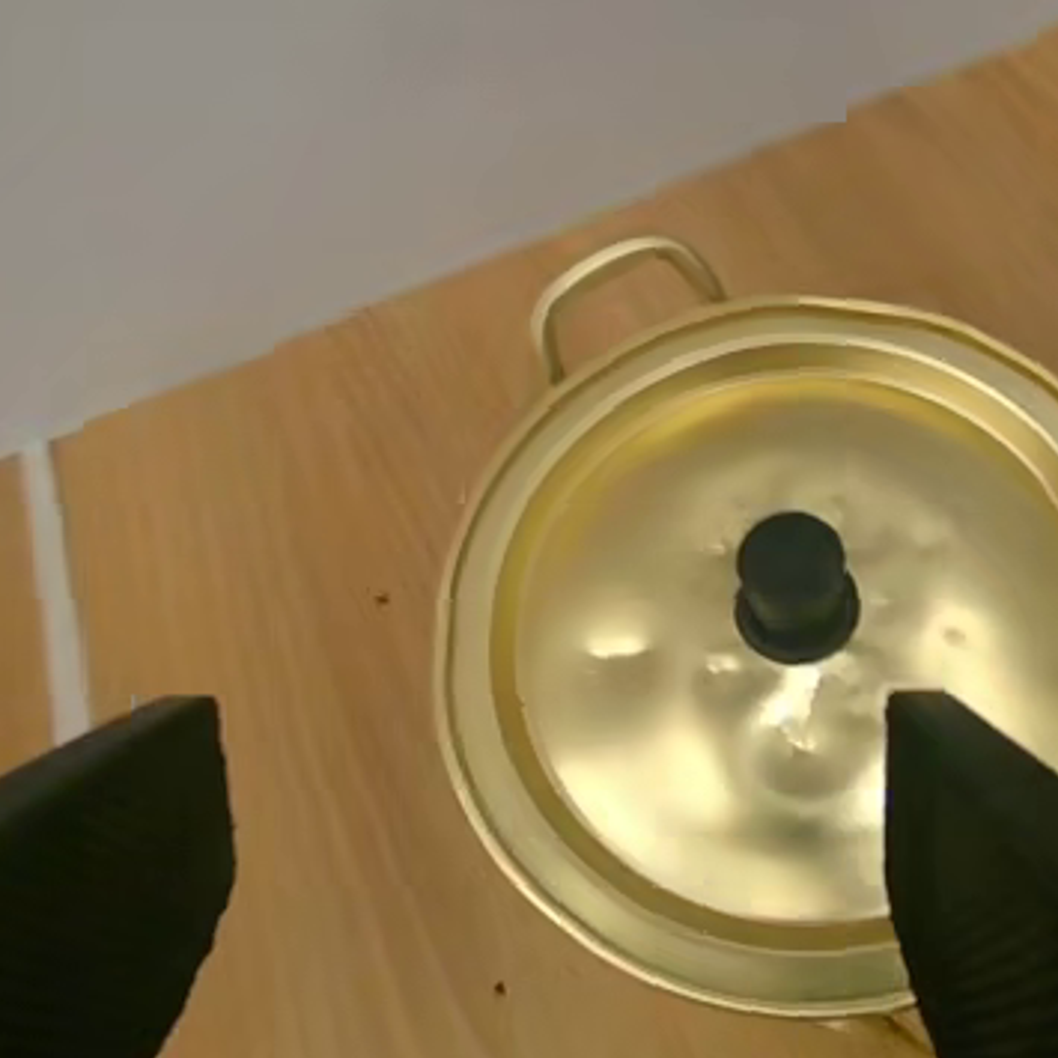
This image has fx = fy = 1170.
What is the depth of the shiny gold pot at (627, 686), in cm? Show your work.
Real size ≈ 16.7 cm
Edges: (700, 999), (928, 318)
Apparent size = √((928 - 700)² + (999 - 318)²) = 718 px
Distance from the camera = focal length · real size / apparent size = 1170 · 16.7 / 718 = 27.2 cm
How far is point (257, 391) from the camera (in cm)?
41.4
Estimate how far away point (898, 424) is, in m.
0.287
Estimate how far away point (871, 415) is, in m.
0.289
